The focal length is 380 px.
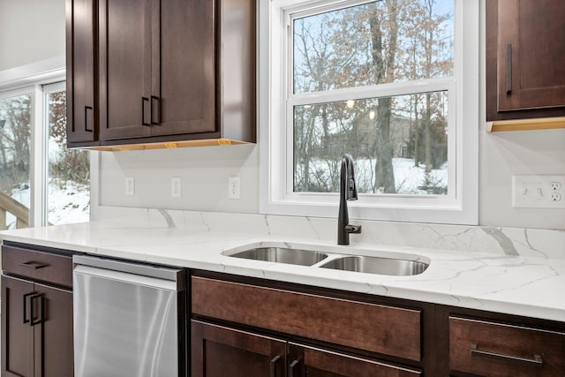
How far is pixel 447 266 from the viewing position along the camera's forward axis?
1253mm

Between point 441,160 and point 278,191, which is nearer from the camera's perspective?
point 441,160

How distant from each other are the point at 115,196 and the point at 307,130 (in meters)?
1.39

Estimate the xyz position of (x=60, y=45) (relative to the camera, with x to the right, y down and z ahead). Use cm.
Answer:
(-157, -101, 268)

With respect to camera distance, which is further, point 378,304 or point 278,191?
point 278,191

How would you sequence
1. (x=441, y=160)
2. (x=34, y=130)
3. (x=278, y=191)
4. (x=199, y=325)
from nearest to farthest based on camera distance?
1. (x=199, y=325)
2. (x=441, y=160)
3. (x=278, y=191)
4. (x=34, y=130)

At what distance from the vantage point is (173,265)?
1408 mm

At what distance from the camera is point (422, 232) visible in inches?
63.0

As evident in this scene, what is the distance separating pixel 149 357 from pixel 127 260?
0.38 m

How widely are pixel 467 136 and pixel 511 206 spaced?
32 cm

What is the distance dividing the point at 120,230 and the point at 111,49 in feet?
3.19

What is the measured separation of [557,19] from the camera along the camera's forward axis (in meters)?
1.10

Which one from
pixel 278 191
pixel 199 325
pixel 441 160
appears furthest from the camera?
pixel 278 191

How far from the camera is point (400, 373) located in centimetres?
103

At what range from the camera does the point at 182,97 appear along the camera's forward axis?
1.81 m

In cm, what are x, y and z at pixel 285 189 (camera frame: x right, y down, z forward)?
(2, 0, 204)

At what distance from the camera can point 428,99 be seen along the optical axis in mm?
1729

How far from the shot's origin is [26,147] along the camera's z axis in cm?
310

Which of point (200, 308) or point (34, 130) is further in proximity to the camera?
point (34, 130)

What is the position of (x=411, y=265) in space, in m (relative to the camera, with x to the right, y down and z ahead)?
(0.51, 0.30, 1.49)

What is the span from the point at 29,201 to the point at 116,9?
1.91 m

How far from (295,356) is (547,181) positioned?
1120 millimetres

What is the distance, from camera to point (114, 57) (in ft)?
6.63
